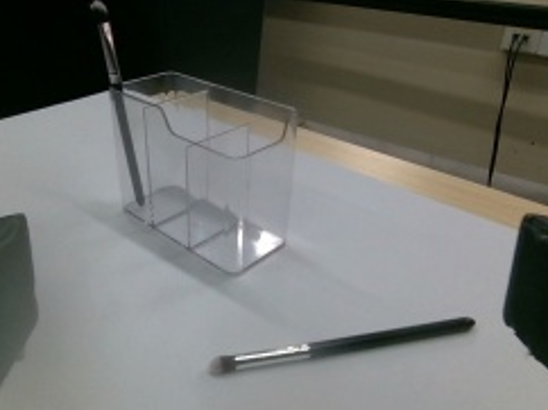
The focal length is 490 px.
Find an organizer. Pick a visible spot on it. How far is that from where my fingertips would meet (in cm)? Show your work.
Where the fingertips would meet: at (264, 227), depth ≈ 11.2 cm
Organizer: at (204, 152), depth ≈ 29.3 cm
Forward = object depth − fingertip depth = 29.3 − 11.2 = 18.1 cm
Right of the fingertips ≈ -2.1 cm
Down from the fingertips ≈ -3.3 cm
Total distance = √(forward² + right² + down²) = √(18.1² + (-2.1)² + (-3.3)²) = 18.5 cm
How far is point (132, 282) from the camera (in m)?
0.318
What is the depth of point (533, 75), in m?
1.266
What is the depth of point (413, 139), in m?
1.538
